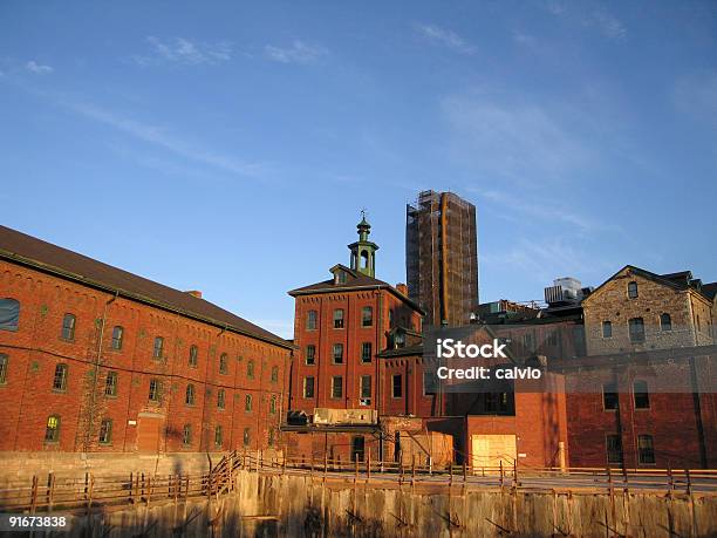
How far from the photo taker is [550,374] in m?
39.1

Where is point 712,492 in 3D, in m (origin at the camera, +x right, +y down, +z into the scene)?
(13.31, 8.40, 23.77)

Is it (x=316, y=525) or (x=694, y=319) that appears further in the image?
(x=694, y=319)

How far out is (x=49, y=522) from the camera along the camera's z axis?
71.4 feet

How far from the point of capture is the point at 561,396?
130 ft

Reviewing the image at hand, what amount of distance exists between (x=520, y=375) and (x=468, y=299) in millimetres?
39918

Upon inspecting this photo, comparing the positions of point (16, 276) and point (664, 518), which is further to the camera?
point (16, 276)

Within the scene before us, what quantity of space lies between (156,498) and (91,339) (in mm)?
9108

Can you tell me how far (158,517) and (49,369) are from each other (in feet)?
29.9

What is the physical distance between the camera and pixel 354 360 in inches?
2034

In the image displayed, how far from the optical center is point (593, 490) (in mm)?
24547

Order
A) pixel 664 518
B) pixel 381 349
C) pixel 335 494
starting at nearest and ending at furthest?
pixel 664 518, pixel 335 494, pixel 381 349

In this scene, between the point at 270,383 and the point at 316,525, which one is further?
the point at 270,383

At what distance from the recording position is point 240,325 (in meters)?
45.3

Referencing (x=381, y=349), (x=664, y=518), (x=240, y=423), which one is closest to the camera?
(x=664, y=518)

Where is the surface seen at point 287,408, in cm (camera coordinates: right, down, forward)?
(-594, 1168, 5303)

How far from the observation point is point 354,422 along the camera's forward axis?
4606 centimetres

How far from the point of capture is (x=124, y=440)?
33219 millimetres

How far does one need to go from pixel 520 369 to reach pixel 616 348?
38.3ft

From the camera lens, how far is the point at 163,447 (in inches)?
1401

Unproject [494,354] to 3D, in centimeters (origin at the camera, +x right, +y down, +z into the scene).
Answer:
(974, 610, 4516)

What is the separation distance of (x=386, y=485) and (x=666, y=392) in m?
18.4

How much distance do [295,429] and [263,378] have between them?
177 inches
